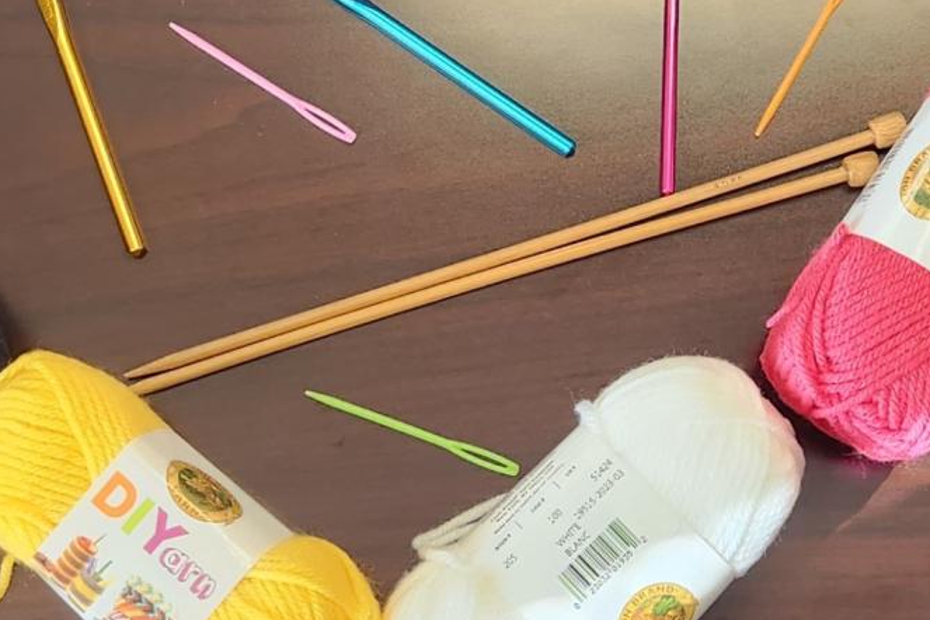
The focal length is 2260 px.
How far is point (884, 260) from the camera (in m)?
0.66
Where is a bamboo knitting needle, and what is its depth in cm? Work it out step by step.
Pixel: (550, 240)
Endpoints: (132, 375), (901, 125)
Size in pixels = √((901 − 132)² + (375 − 125)²) = 809 px
Real size ≈ 25.6 cm
Distance = focal length × real size ÷ size in pixels = 2260 × 25.6 ÷ 809 = 71.5 cm
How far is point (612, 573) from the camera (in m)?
0.65
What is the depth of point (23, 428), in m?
0.66
